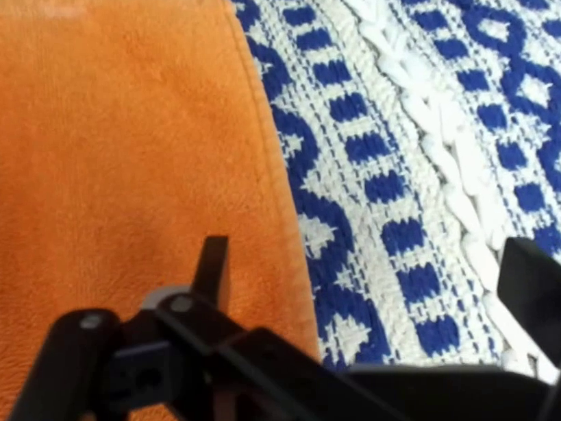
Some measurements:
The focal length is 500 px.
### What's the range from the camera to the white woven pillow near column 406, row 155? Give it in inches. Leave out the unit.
9.1

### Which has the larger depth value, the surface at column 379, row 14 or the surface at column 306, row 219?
surface at column 379, row 14

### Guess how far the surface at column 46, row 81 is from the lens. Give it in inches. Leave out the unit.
8.0

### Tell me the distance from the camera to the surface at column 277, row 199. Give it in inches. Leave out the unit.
7.8

